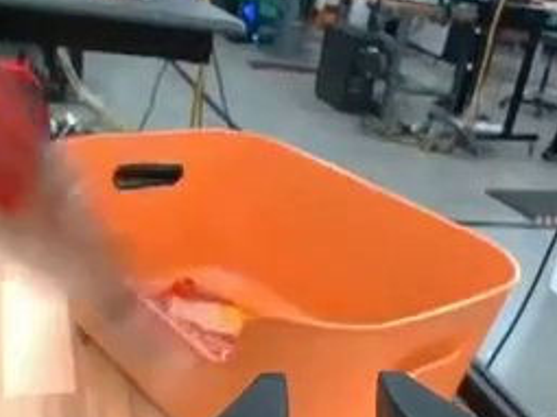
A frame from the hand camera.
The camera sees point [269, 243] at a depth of 56.0 cm.
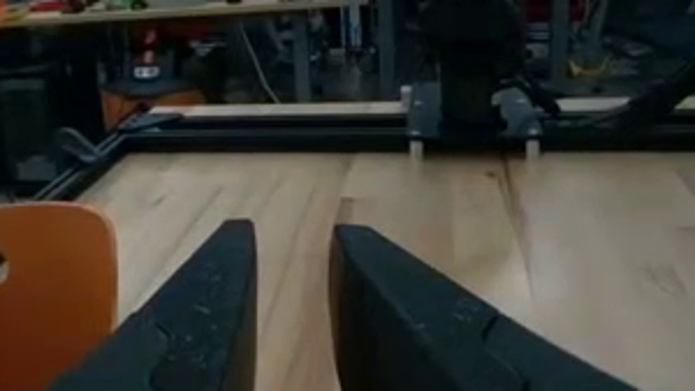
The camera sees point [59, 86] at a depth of 272.7 cm.
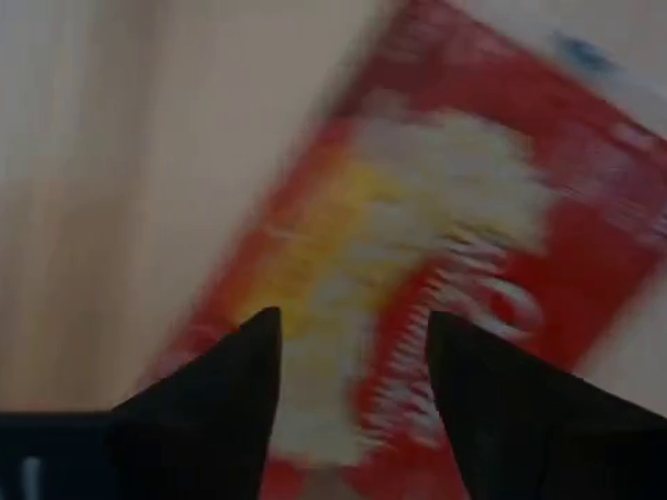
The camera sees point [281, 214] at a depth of 13.9 cm.
